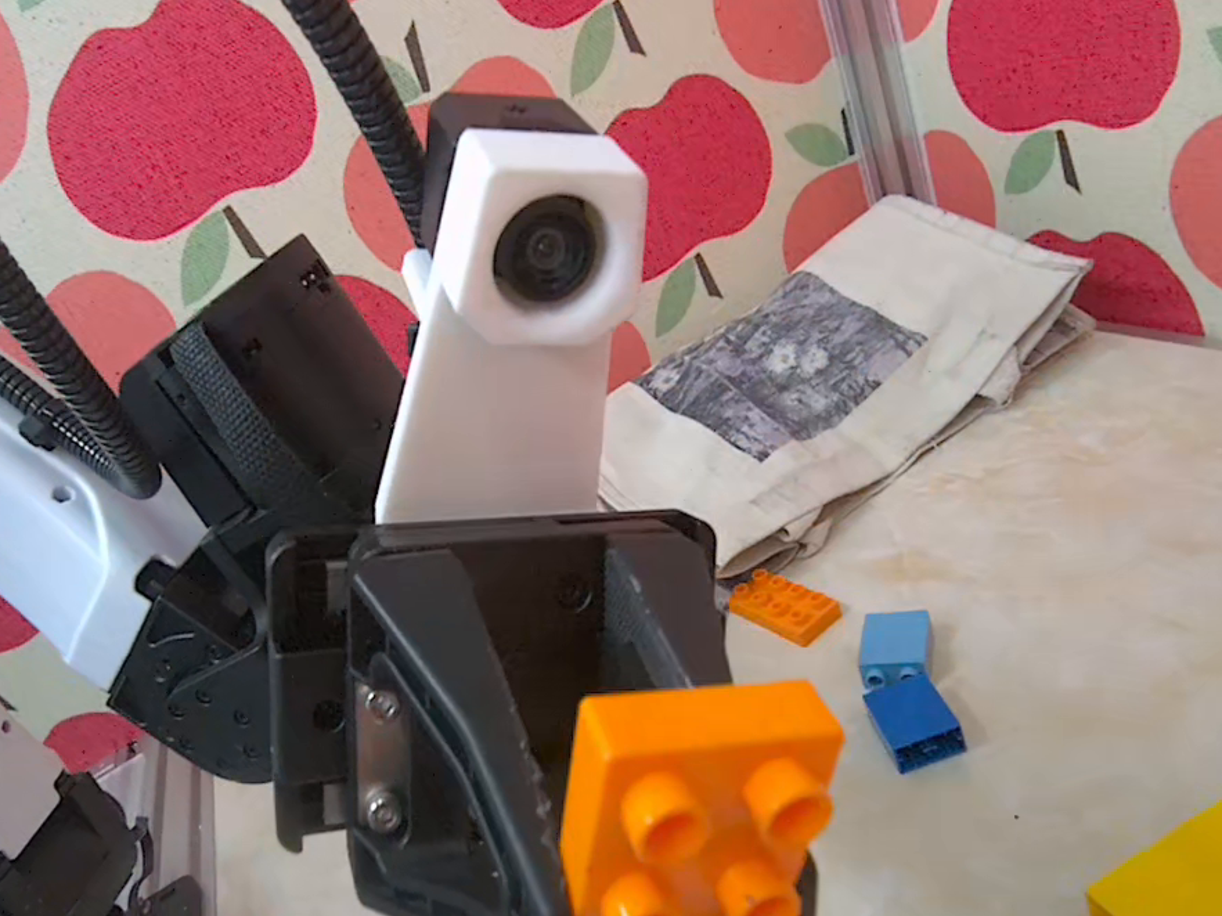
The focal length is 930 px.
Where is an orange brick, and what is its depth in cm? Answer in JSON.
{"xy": [702, 770], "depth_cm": 12.4}
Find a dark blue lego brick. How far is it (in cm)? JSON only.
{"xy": [905, 707], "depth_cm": 44.3}
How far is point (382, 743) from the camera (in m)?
0.168
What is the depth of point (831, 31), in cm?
79.6
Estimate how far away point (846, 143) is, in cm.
83.4
